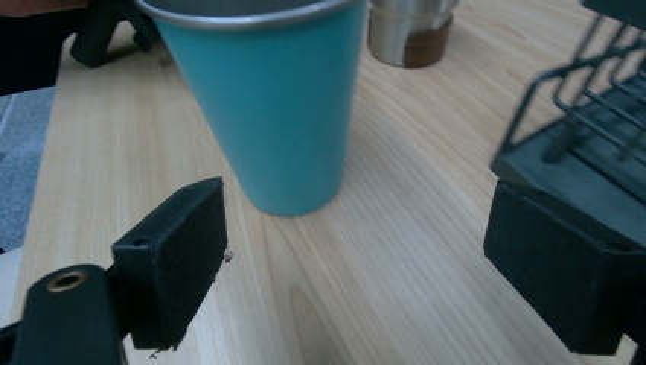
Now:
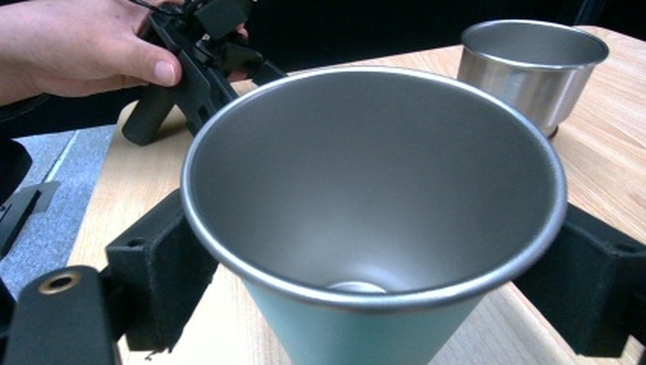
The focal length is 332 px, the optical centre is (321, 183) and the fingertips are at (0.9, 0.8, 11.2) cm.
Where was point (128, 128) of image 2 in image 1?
[76, 49]
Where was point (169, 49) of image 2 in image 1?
out of view
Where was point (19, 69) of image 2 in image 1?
out of view
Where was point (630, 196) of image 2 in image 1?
[506, 71]
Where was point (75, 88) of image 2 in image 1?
[14, 6]
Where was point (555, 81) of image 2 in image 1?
out of view
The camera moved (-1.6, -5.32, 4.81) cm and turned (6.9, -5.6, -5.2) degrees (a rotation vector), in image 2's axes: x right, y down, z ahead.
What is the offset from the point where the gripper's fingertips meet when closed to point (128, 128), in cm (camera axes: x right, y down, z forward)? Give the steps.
Match in image 1: (76, 49)
Lens distortion: small
Without the rotation = (76, 49) rotated by (-6.9, 5.6, 5.2) degrees = (141, 82)
Shift in y = 82 - 128 = -46 px
Pixels from centre = 82 - 183 = -101 px
Depth = (focal length · move down - pixels from centre · move ahead) / shift = (332 · (-5.32) - (-101) · 4.81) / (-46) = (-1766.24 - (-485.81)) / (-46) = -1280.43 / (-46) = 27.8 cm
Right of the camera ≈ -16.3 cm
Down from the camera ≈ -4.7 cm
From the fingertips = (right, down, depth) - fingertips = (-16.3, -4.7, 27.8) - (0.9, 0.8, 11.2) = (-17.2, -5.5, 16.6) cm
Would the fingertips close on that exact spot? no
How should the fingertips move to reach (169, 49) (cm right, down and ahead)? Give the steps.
Match in image 1: out of view, so can't triangulate
Depth by eye ≈ 20.7 cm
Right of the camera ≈ -9.6 cm
Down from the camera ≈ -8.5 cm
From the fingertips = (right, down, depth) - fingertips = (-9.6, -8.5, 20.7) - (0.9, 0.8, 11.2) = (-10.5, -9.3, 9.5) cm
Would the fingertips close on that exact spot? no
